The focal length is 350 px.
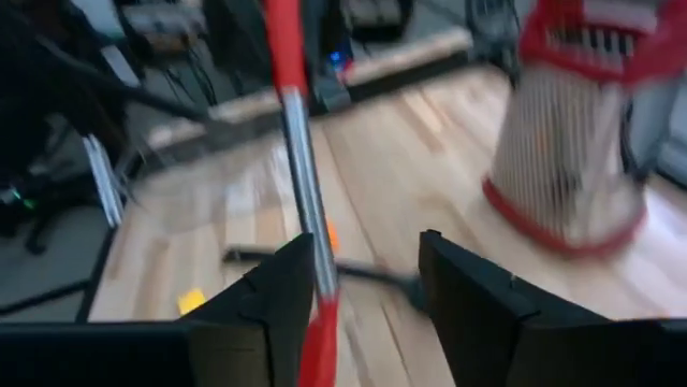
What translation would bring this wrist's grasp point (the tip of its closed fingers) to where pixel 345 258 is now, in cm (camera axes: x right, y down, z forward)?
(-0.7, 6.2, 32.4)

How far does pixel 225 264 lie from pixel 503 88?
54.7 centimetres

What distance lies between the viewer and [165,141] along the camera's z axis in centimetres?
67.4

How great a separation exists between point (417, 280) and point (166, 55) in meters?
0.308

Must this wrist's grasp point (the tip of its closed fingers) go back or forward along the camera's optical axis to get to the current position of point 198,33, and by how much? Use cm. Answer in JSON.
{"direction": "forward", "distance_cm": 11.6}

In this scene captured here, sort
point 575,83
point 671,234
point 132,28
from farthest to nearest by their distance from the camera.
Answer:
point 671,234
point 575,83
point 132,28

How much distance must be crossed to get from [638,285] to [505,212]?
0.452ft

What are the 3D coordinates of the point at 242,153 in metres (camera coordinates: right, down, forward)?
(-0.186, -0.075, 0.653)

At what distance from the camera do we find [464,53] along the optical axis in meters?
0.716

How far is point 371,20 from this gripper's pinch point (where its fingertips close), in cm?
19.9

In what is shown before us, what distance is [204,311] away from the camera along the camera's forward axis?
6.3 cm

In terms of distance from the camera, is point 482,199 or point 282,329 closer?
point 282,329

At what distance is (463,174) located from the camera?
0.491 m

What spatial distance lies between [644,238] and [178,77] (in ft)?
6.098

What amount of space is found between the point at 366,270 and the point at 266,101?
1.604 feet

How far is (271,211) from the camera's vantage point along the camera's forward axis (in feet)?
1.714

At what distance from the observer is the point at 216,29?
8.10 inches

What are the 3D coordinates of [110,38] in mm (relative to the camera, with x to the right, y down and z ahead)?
(-1079, -720, 1611)

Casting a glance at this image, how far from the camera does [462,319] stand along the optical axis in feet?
0.253

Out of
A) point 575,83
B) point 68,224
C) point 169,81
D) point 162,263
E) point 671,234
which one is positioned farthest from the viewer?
point 68,224

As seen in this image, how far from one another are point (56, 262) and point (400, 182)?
7.144 ft

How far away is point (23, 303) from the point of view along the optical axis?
1.723m

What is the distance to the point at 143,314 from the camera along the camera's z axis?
0.436 metres

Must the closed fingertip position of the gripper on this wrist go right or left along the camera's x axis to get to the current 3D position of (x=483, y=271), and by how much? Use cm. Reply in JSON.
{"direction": "right", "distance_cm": 2.1}

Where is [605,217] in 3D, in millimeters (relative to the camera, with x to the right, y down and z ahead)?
(253, 23, 332)

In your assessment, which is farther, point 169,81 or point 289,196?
point 169,81
